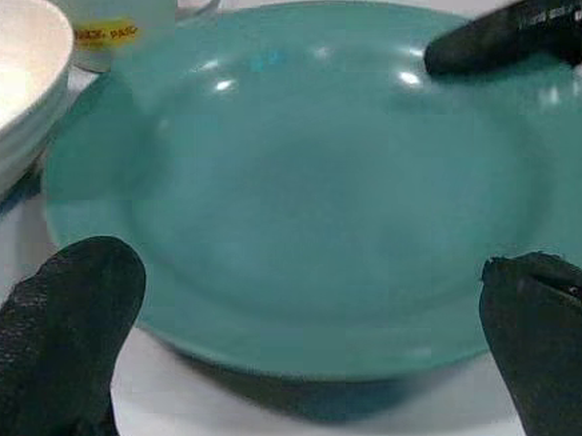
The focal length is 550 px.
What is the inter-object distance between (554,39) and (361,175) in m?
0.10

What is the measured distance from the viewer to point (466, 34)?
0.27 meters

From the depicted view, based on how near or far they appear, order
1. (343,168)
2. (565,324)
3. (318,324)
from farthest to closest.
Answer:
(343,168), (318,324), (565,324)

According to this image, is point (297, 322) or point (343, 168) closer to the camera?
point (297, 322)

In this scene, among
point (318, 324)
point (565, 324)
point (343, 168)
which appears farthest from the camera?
point (343, 168)

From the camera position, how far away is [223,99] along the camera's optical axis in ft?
0.90

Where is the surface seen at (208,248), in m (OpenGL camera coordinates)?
(-0.032, -0.012, -0.212)

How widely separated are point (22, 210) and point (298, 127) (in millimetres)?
128

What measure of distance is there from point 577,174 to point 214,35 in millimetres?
186

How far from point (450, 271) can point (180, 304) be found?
0.10 metres

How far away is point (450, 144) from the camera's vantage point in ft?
0.82

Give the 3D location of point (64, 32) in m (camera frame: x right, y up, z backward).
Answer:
(-0.103, 0.084, -0.244)

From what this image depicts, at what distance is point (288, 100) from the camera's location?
0.893 feet

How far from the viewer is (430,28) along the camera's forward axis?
28.7 centimetres

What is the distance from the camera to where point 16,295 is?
0.242ft

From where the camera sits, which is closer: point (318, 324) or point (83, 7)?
point (318, 324)

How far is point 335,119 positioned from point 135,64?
104mm

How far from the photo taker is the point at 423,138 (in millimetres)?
254

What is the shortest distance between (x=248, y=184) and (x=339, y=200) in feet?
0.13

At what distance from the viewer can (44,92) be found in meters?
0.20

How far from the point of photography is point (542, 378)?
0.271 feet

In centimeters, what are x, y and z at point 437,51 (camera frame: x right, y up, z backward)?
(7.2, 8.2, -27.4)

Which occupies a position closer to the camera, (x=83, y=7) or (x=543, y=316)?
(x=543, y=316)
